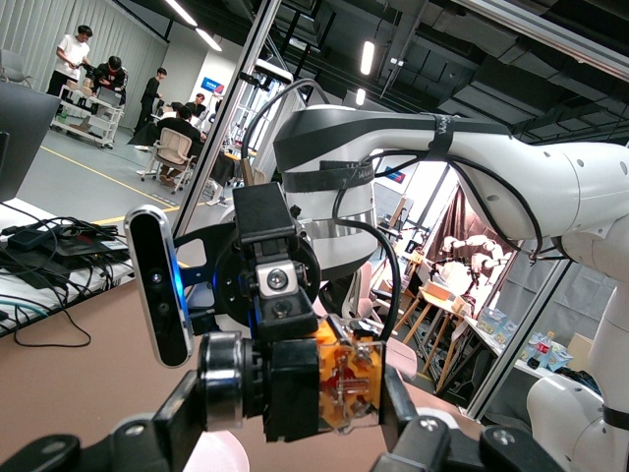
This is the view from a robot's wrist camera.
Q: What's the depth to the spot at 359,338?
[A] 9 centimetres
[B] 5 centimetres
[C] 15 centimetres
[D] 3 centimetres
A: [C] 15 centimetres
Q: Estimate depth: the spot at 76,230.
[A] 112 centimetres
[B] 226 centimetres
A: [A] 112 centimetres
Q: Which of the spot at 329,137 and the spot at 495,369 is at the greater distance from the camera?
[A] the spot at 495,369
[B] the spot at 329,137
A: [A] the spot at 495,369
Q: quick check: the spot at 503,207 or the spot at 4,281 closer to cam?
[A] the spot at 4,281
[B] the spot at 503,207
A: [B] the spot at 503,207
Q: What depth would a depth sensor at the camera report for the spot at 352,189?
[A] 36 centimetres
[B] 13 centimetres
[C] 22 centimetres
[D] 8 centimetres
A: [A] 36 centimetres
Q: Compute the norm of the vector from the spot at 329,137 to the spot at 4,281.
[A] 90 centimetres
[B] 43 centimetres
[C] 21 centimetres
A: [A] 90 centimetres
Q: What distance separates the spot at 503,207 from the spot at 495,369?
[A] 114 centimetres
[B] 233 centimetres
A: [A] 114 centimetres
